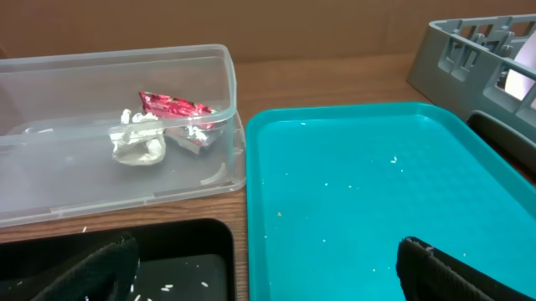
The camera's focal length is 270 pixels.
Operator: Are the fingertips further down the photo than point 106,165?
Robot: Yes.
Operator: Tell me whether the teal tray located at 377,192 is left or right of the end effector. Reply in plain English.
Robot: Compared with the jaws, the teal tray located at 377,192 is off to the right.
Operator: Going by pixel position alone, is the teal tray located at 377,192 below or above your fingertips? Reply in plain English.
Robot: In the image, the teal tray located at 377,192 is above the fingertips.
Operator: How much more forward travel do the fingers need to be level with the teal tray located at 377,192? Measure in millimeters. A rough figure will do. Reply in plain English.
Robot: Moving straight along its axis, the tool tip reaches the level of the teal tray located at 377,192 after 178 millimetres.
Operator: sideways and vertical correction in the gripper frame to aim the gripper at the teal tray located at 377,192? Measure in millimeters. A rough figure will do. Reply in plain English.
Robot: To center the teal tray located at 377,192 on the tool axis, the gripper moves 120 millimetres right and 100 millimetres down.
